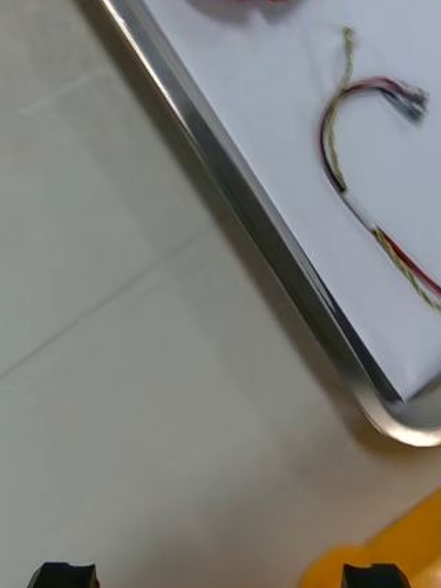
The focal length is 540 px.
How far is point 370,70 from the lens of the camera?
0.286m

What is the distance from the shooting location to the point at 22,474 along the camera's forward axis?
0.862 ft

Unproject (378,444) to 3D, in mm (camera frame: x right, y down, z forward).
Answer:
(85, 81, 288)

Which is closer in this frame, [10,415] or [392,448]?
[10,415]

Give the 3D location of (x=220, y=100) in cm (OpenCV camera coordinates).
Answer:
(0.0, -9.7, 27.6)

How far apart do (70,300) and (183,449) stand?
9.4 cm

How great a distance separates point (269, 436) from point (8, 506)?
0.135 metres

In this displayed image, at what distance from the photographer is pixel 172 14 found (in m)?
0.272

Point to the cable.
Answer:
(360, 210)

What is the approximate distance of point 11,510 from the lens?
262mm

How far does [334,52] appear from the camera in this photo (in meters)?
0.283

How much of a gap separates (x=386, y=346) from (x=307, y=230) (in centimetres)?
7.6

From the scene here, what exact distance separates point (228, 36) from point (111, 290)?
0.460ft

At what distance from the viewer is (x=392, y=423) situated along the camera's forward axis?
0.904ft

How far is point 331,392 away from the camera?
0.285m

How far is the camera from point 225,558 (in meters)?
0.272
